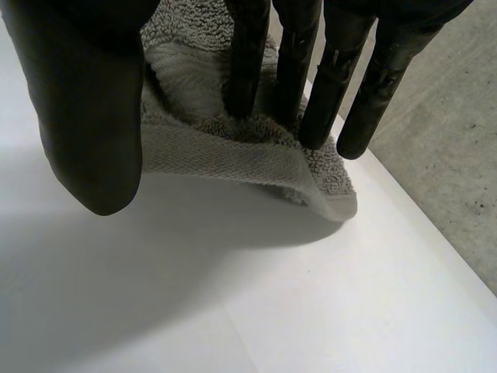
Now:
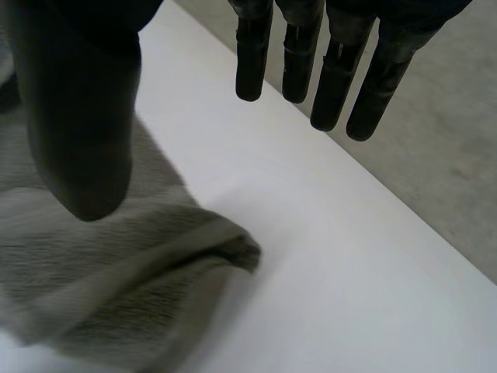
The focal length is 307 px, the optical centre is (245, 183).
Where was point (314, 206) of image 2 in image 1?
[443, 313]
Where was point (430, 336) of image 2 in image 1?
out of view
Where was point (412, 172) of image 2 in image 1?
out of view
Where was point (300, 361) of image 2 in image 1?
out of view
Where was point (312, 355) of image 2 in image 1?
out of view
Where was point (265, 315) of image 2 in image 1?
out of view
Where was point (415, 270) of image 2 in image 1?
out of view
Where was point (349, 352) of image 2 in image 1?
out of view
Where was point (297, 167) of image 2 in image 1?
[414, 253]
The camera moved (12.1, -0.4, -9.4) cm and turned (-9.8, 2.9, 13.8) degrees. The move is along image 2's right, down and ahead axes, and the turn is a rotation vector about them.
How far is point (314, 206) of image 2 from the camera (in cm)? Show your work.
Same point in image 1: (443, 313)
Lens distortion: small
Without the rotation = (443, 313) rotated by (9.8, -2.9, -13.8) degrees = (431, 208)
Shift in x = 431 - 314 = 117 px
Pixels from centre = 431 - 245 = 186 px
Depth = (focal length * move right - pixels from centre * move ahead) / shift = (307 * 12.1 - 186 * (-9.4)) / 117 = (3714.7 - (-1748.4)) / 117 = 5463.1 / 117 = 46.7 cm
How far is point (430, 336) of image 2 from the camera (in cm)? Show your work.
Same point in image 1: out of view, so can't triangulate
Depth ~ 40.1 cm
